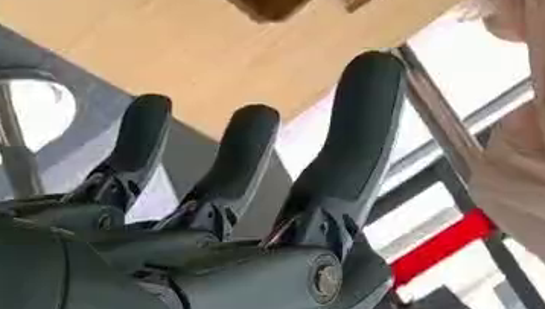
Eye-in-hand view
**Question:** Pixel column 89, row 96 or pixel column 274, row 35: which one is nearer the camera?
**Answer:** pixel column 274, row 35

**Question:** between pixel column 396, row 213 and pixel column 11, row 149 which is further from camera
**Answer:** pixel column 396, row 213

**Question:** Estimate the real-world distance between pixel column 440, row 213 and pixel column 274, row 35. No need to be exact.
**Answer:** 3.1 m

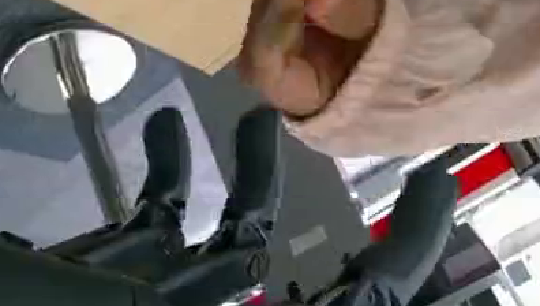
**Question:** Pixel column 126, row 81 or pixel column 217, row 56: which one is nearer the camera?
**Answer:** pixel column 217, row 56

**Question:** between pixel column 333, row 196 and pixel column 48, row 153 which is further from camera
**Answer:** pixel column 48, row 153

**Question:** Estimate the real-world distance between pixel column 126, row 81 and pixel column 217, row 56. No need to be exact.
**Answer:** 1.2 m

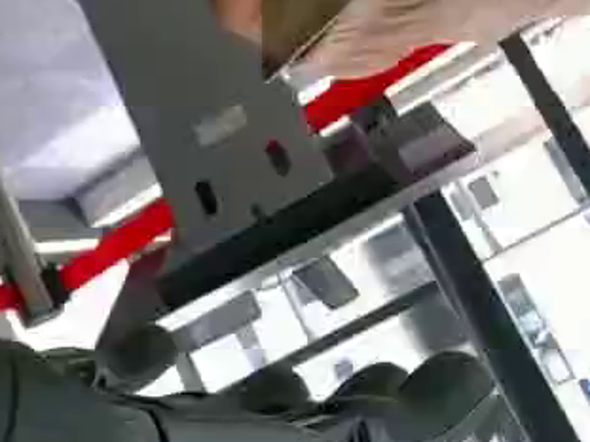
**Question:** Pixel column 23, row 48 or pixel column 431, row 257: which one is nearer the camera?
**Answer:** pixel column 23, row 48

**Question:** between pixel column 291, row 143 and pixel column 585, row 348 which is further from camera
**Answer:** pixel column 585, row 348

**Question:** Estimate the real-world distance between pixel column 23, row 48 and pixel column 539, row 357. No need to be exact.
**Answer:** 2.2 m

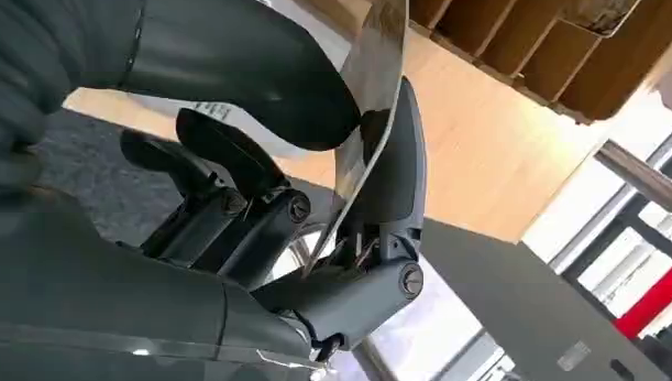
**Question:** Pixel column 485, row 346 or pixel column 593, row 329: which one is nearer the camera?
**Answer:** pixel column 593, row 329

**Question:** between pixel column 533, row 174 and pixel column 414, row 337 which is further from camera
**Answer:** pixel column 414, row 337

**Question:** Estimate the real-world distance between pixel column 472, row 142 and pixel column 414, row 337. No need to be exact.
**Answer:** 2.4 m

